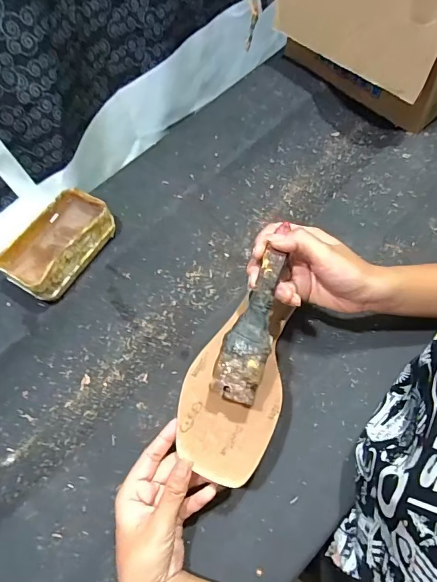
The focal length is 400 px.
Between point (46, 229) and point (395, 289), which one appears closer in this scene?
point (395, 289)

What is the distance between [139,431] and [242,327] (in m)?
0.164

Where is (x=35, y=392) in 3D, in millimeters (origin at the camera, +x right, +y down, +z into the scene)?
(-200, 114, 454)

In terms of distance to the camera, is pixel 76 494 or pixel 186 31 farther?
pixel 186 31

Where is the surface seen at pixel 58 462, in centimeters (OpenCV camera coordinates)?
(-15.9, 17.2, 40.1)

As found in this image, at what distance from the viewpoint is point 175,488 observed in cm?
31.1

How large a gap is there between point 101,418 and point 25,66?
0.424 m

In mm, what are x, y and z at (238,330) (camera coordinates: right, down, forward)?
(17, 33, 324)

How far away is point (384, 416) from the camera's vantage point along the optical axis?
1.021 feet

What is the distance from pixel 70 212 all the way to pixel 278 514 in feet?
1.320

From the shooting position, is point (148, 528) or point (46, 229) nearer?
point (148, 528)

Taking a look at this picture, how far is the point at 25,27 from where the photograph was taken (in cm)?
51.0

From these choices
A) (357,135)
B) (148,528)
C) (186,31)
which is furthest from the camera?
(186,31)

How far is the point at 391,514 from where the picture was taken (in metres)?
0.229

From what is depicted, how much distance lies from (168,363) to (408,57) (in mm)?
430

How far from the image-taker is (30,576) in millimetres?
345

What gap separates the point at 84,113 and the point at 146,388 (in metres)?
0.431

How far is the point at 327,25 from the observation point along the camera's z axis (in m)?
0.501

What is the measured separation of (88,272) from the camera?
488 mm

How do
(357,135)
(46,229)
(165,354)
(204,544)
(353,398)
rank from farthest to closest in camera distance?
(357,135) → (46,229) → (165,354) → (353,398) → (204,544)

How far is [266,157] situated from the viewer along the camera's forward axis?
562 mm

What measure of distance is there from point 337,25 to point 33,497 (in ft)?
1.989

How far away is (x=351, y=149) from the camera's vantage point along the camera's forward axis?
573 mm
